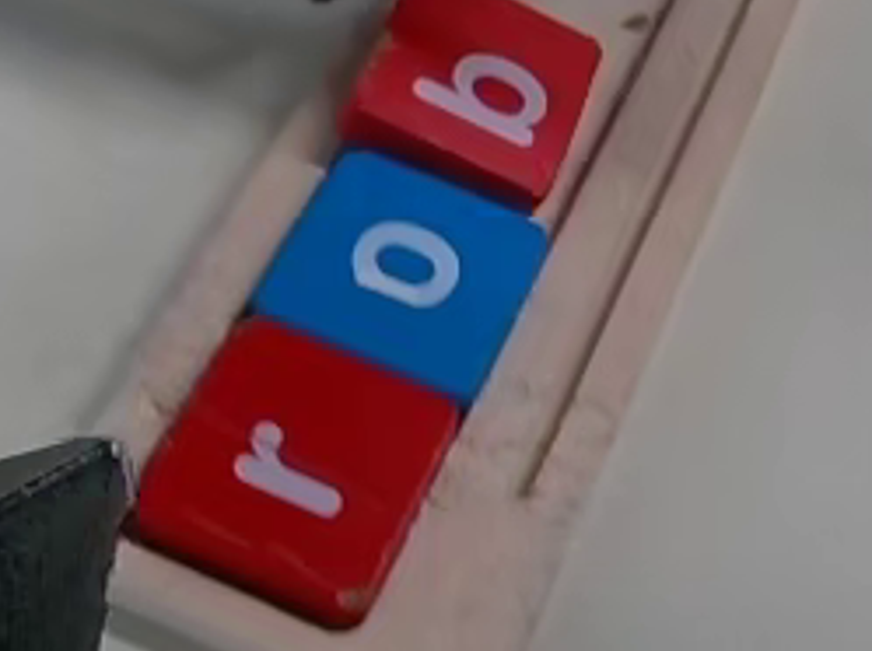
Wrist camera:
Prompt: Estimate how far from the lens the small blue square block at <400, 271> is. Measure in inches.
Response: 7.2 in.

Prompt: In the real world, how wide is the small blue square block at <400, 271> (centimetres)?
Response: 3.2 cm.

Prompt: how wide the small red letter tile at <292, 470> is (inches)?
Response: 1.2 in.

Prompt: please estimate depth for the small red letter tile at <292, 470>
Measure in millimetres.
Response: 167 mm.

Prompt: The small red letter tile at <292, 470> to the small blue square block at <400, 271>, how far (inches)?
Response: 1.3 in.

